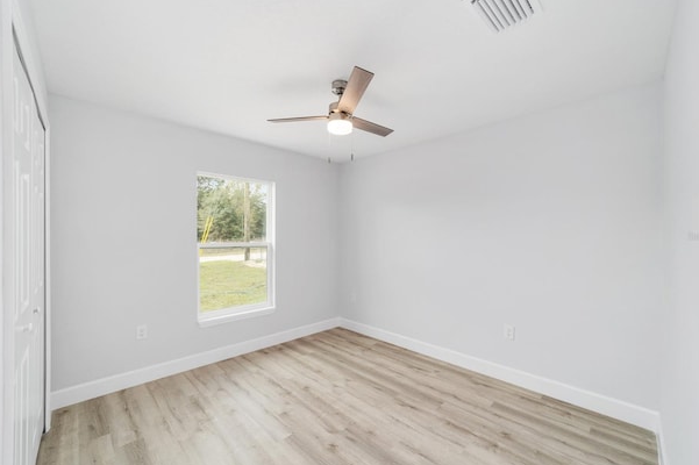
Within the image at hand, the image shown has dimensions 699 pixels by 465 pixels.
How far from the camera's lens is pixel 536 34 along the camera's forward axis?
1738 mm

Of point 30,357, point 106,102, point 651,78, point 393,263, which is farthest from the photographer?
point 393,263

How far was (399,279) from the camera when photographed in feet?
13.0

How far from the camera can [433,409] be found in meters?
2.50

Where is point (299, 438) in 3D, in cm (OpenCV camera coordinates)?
(-34, 143, 216)

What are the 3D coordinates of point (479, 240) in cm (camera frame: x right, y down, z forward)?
(135, 8, 318)

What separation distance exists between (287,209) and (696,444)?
3881 millimetres

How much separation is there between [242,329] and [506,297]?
2.92 metres

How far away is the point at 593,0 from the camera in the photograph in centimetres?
150

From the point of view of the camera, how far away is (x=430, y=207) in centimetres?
364

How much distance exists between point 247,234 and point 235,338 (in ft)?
4.09

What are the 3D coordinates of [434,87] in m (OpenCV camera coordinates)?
(0.65, -1.10, 2.37)

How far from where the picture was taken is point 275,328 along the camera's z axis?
158 inches

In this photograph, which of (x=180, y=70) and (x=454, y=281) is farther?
(x=454, y=281)

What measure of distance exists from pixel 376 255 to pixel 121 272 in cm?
279

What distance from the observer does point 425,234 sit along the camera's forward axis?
3681 mm

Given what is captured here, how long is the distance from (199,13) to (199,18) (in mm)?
38

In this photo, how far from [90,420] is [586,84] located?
14.7ft

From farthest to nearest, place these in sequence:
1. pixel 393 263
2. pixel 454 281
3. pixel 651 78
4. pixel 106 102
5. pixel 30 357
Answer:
pixel 393 263 > pixel 454 281 > pixel 106 102 > pixel 651 78 > pixel 30 357

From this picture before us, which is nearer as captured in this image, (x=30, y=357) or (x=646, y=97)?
(x=30, y=357)

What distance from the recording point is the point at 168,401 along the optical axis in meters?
2.64

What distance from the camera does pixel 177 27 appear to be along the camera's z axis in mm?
1751
